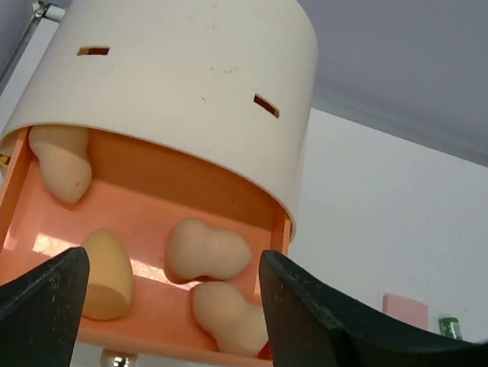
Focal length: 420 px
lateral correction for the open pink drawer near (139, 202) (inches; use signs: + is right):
-1.2
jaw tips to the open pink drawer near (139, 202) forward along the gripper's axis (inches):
4.3
